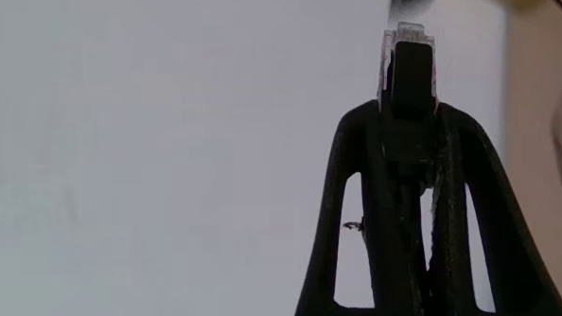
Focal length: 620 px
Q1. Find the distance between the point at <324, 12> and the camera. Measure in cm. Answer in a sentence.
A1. The estimated depth of the point at <324, 12> from the camera is 55.5 cm.

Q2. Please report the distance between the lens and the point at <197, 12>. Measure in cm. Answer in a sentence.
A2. In this image, the depth of the point at <197, 12> is roughly 49.9 cm.

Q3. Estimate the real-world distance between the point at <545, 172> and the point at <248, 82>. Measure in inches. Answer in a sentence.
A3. A string stretched from the point at <545, 172> to the point at <248, 82> would measure 10.5 in.

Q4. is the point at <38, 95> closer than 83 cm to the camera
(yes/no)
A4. Yes

